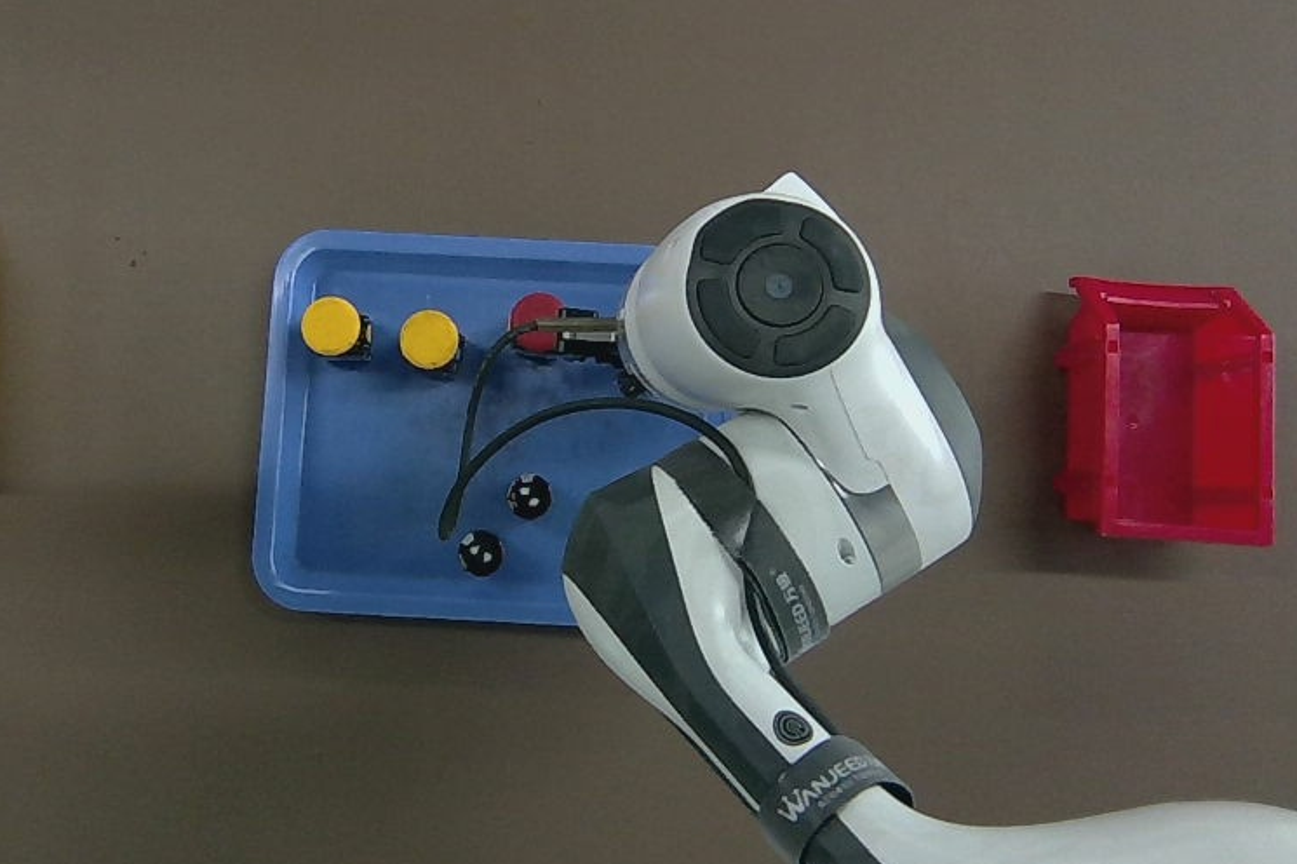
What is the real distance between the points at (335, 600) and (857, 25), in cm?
56.3
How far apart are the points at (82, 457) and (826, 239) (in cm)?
59.8
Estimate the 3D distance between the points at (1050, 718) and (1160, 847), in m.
0.51
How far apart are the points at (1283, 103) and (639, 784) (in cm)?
68.3
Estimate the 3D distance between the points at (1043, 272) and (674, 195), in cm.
27.2
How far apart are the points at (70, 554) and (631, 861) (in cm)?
44.5
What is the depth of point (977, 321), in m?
0.86
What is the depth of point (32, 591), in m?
0.84
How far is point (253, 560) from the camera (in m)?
0.82
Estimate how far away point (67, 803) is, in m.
0.82
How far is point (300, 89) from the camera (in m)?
0.88
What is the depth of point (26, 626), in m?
0.84
